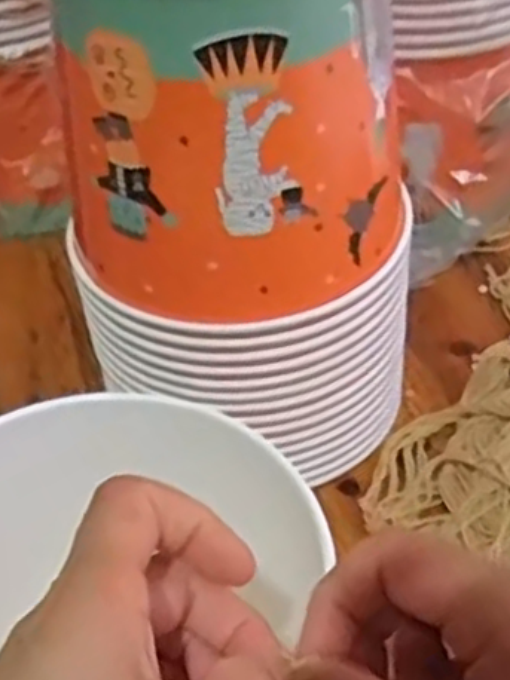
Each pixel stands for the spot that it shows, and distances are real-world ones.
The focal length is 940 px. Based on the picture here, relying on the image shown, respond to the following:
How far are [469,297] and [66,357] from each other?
25.2cm

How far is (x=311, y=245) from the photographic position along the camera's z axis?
39.7cm

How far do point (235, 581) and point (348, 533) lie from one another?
21.7 cm

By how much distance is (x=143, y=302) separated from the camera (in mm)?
417

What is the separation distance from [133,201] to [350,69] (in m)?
0.098

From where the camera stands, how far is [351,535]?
465 mm

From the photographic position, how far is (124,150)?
378 millimetres

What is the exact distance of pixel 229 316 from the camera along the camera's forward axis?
40.8cm

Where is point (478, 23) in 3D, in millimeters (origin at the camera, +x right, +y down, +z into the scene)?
(118, -166, 530)

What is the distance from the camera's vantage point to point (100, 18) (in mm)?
350

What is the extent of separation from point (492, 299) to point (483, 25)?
0.154 meters

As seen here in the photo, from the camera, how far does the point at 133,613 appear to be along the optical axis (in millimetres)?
220

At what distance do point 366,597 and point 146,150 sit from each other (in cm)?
20.0

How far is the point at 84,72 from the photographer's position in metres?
0.370

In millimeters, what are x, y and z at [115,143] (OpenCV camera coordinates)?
(-55, -75, 378)

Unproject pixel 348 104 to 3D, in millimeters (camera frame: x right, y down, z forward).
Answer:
(36, -89, 376)

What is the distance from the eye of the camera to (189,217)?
38.3 cm

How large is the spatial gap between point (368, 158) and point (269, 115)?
5.6 centimetres
